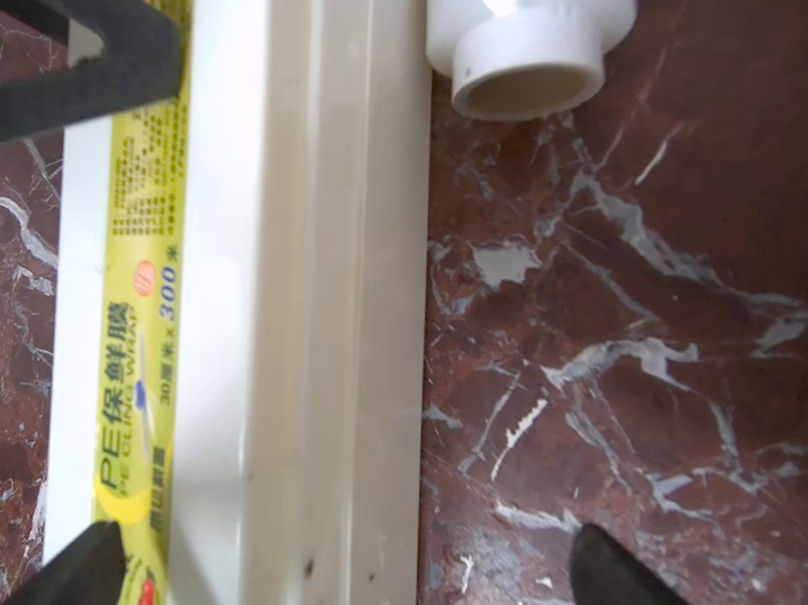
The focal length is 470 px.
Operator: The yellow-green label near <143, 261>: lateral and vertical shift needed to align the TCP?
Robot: Left 0.047m / up 0.041m
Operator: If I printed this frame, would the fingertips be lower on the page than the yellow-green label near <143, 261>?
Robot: Yes
